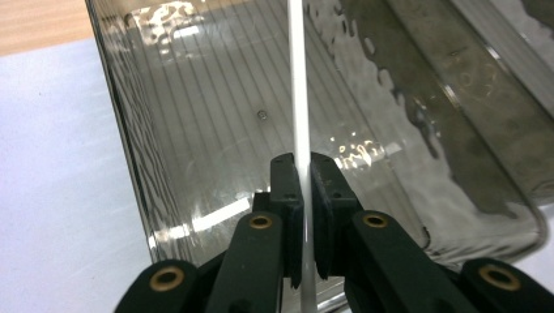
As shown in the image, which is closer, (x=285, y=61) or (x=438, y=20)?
(x=438, y=20)

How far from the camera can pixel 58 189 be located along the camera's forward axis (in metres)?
0.18

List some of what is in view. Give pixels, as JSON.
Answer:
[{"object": "white chopstick", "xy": [298, 98]}]

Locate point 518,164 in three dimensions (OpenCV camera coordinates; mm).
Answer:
(139, 5, 162)

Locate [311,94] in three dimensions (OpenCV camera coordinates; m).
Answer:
(0.027, -0.048, 0.219)

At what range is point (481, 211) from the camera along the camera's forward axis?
0.14 m

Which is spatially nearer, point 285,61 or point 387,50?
point 387,50

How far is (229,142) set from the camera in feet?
0.65

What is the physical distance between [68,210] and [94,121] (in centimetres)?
6.2

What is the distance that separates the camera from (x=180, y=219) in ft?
0.58

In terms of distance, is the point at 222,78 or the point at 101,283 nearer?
the point at 101,283

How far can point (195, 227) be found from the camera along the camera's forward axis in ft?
0.57

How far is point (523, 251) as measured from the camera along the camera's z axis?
11.6 cm

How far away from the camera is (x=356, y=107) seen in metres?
0.22

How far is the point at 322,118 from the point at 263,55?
71 mm

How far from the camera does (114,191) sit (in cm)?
18.0

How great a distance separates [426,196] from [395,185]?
23 mm

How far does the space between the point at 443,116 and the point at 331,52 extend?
0.11 m
